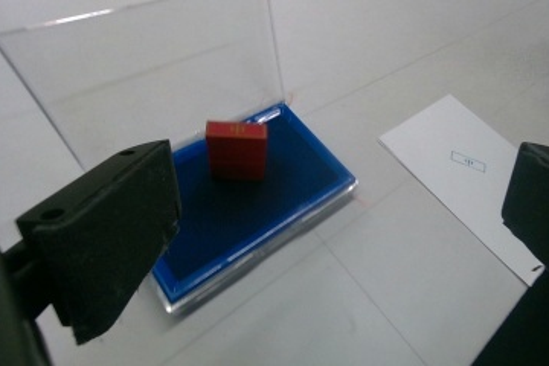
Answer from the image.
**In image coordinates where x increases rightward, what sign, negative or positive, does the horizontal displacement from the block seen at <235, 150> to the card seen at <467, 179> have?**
positive

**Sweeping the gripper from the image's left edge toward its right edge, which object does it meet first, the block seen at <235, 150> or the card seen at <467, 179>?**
the block

